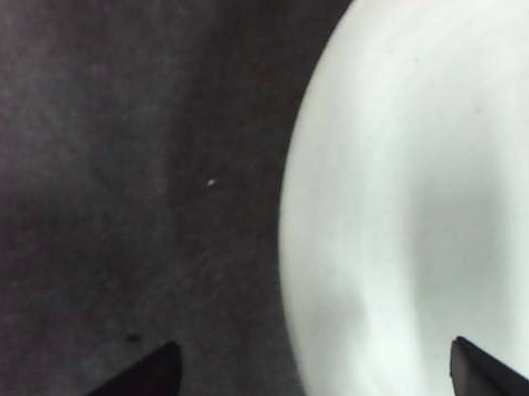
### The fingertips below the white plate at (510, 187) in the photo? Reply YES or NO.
YES.

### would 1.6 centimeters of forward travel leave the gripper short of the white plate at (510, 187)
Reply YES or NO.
YES

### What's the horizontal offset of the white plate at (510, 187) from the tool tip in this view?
Roughly 5.6 centimeters to the right.

